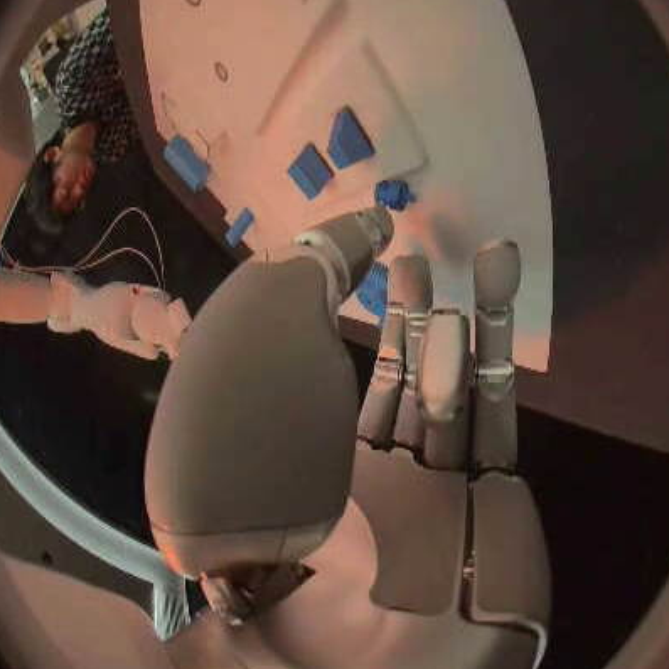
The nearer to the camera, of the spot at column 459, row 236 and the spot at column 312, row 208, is the spot at column 459, row 236.
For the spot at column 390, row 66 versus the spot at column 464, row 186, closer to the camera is the spot at column 390, row 66.
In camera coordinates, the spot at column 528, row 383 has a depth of 17.5 centimetres.
